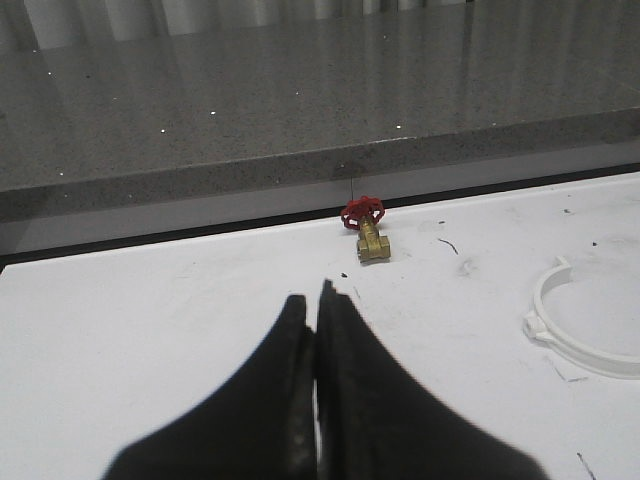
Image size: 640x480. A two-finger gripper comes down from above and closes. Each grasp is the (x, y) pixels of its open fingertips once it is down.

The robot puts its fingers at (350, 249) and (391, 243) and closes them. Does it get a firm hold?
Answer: Yes

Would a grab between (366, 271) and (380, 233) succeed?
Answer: No

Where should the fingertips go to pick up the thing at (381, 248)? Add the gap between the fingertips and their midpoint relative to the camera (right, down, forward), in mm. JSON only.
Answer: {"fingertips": [[342, 244], [401, 242]], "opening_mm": 67, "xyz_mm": [58, 29, 552]}

